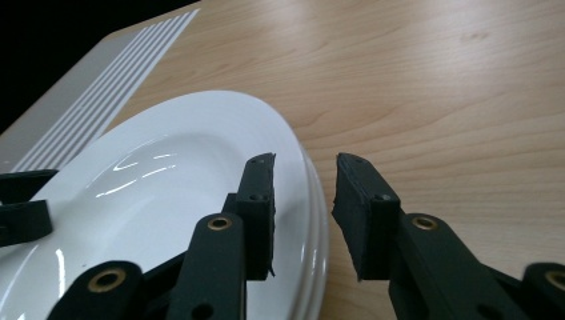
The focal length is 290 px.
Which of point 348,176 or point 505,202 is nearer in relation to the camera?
point 348,176

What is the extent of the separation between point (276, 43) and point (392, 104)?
17.1 cm

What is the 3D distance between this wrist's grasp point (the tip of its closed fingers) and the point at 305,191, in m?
0.006

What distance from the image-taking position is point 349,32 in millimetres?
275

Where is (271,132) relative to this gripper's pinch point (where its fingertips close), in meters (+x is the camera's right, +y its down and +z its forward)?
(-0.014, -0.020, 0.035)

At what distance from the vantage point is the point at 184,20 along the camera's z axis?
1.652 ft

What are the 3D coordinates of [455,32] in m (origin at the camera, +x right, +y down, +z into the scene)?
(0.132, -0.097, 0.219)

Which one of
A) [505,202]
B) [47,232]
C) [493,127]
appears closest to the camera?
[505,202]

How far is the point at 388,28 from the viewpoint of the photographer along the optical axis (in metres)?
0.255

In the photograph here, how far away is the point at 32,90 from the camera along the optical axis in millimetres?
1080

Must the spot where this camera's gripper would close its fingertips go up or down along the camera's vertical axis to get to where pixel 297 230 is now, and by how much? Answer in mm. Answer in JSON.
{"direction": "down", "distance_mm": 20}

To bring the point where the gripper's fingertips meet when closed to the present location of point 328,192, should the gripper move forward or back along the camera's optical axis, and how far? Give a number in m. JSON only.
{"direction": "forward", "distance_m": 0.064}

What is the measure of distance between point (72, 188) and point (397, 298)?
0.716 feet

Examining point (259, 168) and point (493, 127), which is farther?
point (493, 127)

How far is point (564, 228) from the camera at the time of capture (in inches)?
4.76

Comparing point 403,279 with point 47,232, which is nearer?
point 403,279

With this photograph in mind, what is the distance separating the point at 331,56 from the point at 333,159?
11.9 centimetres

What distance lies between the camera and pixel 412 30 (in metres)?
0.240

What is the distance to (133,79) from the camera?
42.1cm

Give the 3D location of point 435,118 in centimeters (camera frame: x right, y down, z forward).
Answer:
(9.5, -2.6, 18.0)

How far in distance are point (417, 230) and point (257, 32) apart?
341 millimetres

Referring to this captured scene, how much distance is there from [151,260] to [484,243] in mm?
172

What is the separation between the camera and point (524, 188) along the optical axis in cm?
13.6

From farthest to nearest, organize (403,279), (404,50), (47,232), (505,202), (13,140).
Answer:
1. (13,140)
2. (404,50)
3. (47,232)
4. (505,202)
5. (403,279)

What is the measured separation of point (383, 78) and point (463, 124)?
0.072 meters

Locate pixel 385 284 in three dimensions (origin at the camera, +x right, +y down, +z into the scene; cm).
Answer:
(4.8, 5.8, 13.4)

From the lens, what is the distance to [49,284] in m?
0.173
